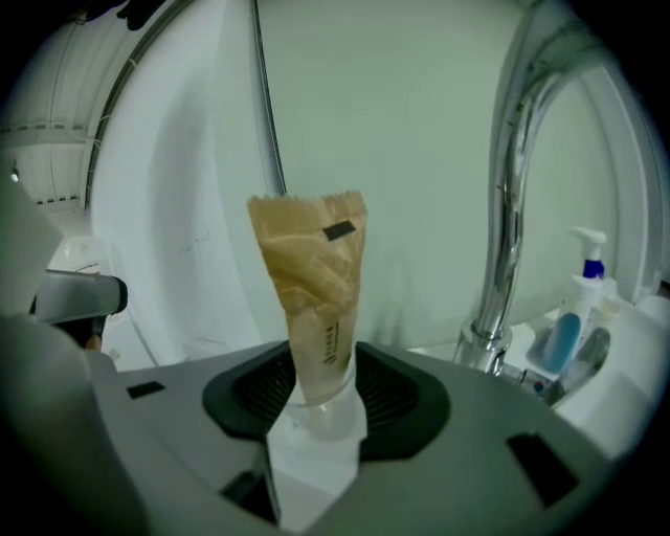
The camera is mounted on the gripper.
What's the camera depth reading for the spot at pixel (424, 190)? Use a full sentence.
From where the picture was taken, the spot at pixel (424, 190) is about 24.5 centimeters away.
I need to know which of the spot at pixel (397, 224) and the spot at pixel (222, 269) is farther from the camera. Use a full sentence.
Of the spot at pixel (397, 224) and the spot at pixel (222, 269), the camera is farther from the spot at pixel (397, 224).
What's the depth of the spot at pixel (425, 308) in this frame? Use a full sentence.
Relative to the camera, the spot at pixel (425, 308) sits at a depth of 29.5 centimeters.
How far do you reckon the spot at pixel (222, 269) is from the spot at pixel (243, 162)? Use a full sentence.
Taking depth into account, the spot at pixel (222, 269) and the spot at pixel (243, 162) are 18.8 centimeters apart.
Could you estimate how far the spot at pixel (436, 217) is from the camera? Use a full sentence.
The estimated depth of the spot at pixel (436, 217) from the camera is 25.2 centimeters.
What's the camera's distance to the spot at pixel (243, 162)? Use a full sentence.
The spot at pixel (243, 162) appears at a camera distance of 22.6 centimeters.
